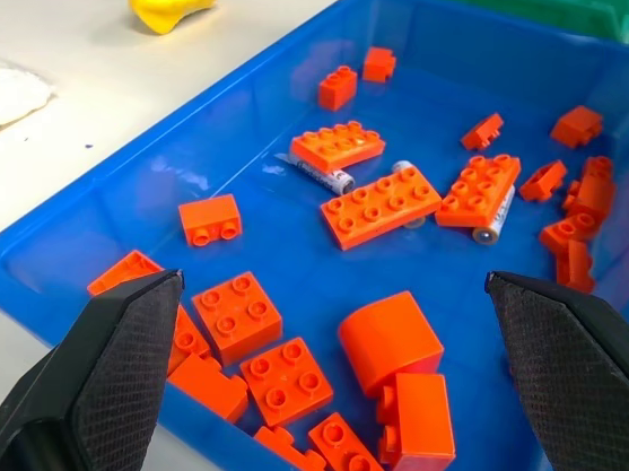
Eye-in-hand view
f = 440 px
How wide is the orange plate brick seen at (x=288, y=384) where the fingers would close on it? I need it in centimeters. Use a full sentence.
For the orange plate brick seen at (x=288, y=384), the width is 3 centimeters.
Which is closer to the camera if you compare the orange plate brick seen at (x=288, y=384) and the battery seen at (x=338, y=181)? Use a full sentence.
Of the orange plate brick seen at (x=288, y=384) and the battery seen at (x=338, y=181), the lower depth value goes to the orange plate brick.
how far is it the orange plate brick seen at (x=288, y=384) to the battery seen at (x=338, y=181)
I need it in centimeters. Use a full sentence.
The Euclidean distance from the orange plate brick seen at (x=288, y=384) to the battery seen at (x=338, y=181) measures 13 centimeters.
